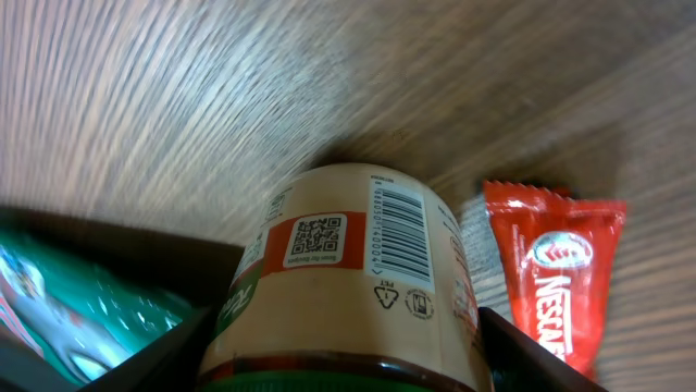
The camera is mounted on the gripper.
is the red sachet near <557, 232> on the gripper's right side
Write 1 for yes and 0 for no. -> 1
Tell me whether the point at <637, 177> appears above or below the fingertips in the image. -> The point at <637, 177> appears above the fingertips in the image.
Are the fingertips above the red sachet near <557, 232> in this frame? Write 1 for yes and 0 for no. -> 0.
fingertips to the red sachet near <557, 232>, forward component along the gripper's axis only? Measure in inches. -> 0.5 in in the pointing direction.
